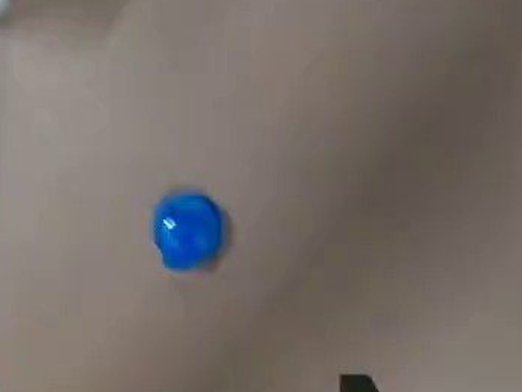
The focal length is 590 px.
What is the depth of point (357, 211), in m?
0.486
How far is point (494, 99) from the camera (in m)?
0.456
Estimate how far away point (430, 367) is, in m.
0.464
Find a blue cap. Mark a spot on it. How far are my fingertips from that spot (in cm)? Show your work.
Where the fingertips would meet: pixel (172, 379), depth ~ 15.6 cm
Blue cap: pixel (189, 229), depth ~ 49.6 cm
Forward = object depth - fingertip depth = 49.6 - 15.6 = 34.0 cm
Right of the fingertips ~ -0.4 cm
Down from the fingertips ~ -0.8 cm
Straight-line distance = sqrt(forward**2 + right**2 + down**2) = sqrt(34.0**2 + (-0.4)**2 + (-0.8)**2) = 34.0 cm
